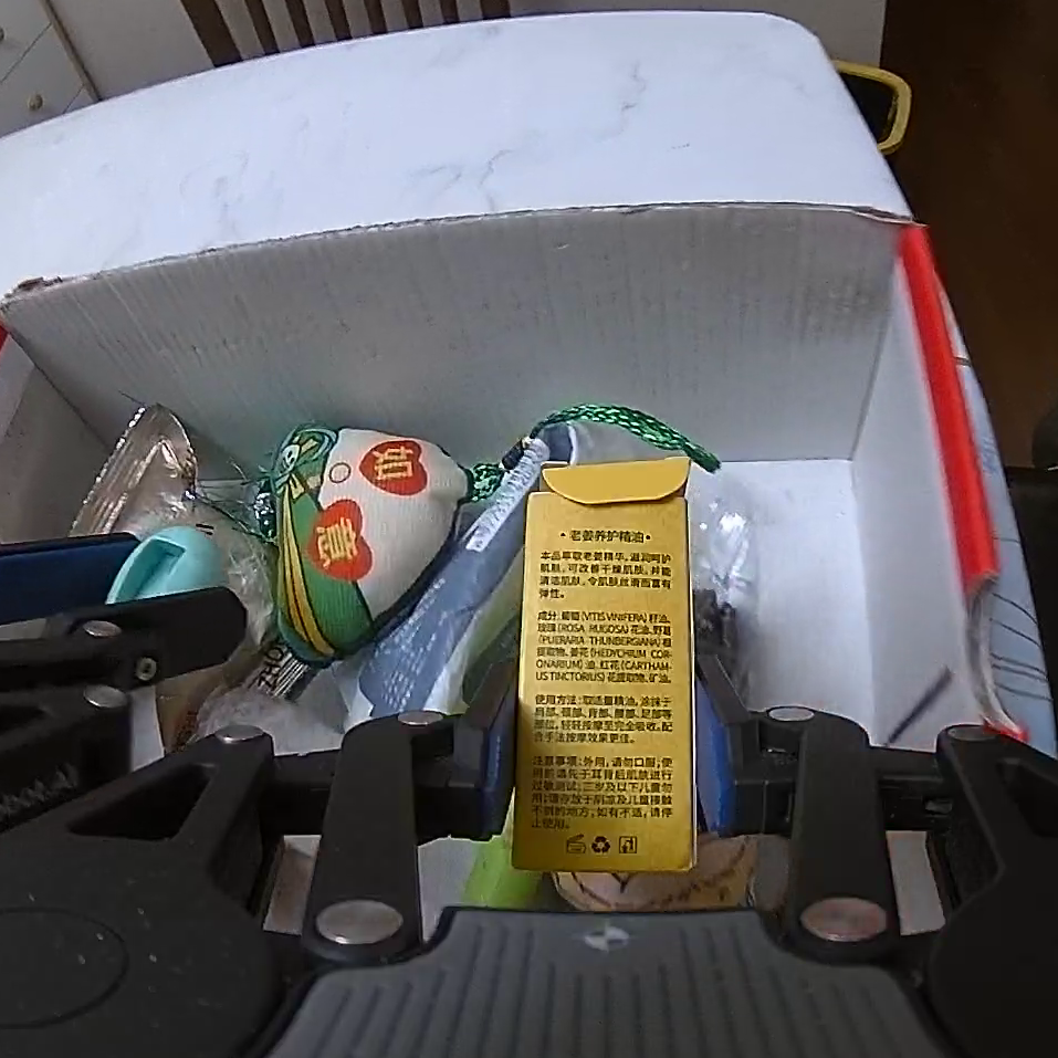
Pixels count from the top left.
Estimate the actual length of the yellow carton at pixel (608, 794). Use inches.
2.7 inches

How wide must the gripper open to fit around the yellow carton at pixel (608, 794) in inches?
1.1 inches

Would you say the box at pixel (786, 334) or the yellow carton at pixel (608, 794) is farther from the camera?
the box

